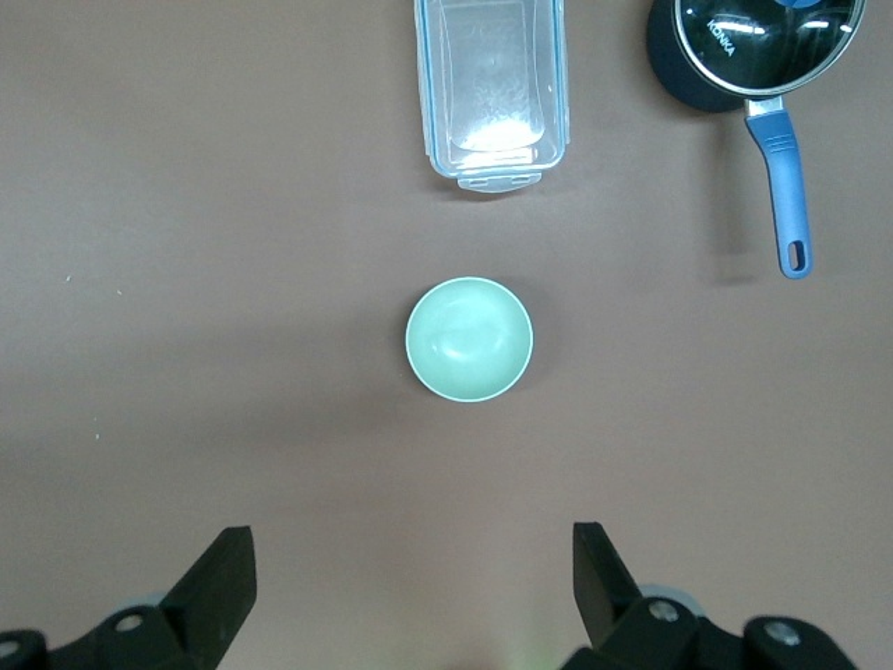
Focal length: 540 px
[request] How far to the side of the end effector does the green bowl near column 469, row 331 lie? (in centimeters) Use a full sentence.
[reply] The sideways correction needed to align the end effector with the green bowl near column 469, row 331 is 3.7 cm right.
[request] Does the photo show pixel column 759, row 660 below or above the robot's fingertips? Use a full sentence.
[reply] Pixel column 759, row 660 appears below the robot's fingertips in the photo.
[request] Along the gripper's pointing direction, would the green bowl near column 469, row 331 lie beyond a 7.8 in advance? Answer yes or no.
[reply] Yes
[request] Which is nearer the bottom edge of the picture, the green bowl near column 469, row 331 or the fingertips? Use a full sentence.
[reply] The fingertips are nearer the bottom of the picture than the green bowl near column 469, row 331.
